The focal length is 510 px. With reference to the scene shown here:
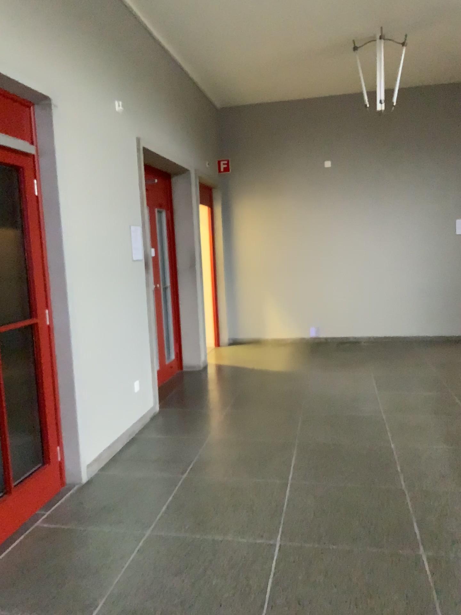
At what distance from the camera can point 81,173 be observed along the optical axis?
11.4ft

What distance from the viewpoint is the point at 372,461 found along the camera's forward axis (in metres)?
3.45

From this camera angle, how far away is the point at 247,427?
4.19 metres

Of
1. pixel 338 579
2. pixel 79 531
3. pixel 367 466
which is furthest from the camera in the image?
pixel 367 466

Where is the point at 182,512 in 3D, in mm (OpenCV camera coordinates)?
(-263, 1182, 2881)

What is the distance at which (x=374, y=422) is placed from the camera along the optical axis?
4.16 meters

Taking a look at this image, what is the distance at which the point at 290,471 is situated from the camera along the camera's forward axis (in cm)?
336

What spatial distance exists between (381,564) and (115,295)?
266 cm

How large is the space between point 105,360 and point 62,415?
69 centimetres

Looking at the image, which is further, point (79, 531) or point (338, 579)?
point (79, 531)

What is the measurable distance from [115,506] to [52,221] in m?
1.72

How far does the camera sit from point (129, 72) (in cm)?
441

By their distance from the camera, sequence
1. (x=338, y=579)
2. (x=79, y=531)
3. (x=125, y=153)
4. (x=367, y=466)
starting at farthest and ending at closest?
(x=125, y=153) → (x=367, y=466) → (x=79, y=531) → (x=338, y=579)

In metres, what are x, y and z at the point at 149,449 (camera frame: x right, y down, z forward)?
(-0.60, 1.10, 3.82)

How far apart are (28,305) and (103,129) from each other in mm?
1506

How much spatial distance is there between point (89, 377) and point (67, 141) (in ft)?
5.11

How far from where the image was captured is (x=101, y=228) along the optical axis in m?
3.78

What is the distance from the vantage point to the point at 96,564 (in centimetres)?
244

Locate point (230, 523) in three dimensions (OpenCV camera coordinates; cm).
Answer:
(1, 119, 274)

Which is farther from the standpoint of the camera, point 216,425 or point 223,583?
point 216,425

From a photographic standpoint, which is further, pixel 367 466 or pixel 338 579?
pixel 367 466

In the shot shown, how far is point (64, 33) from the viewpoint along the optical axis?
3281 millimetres

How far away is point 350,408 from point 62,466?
8.22 ft
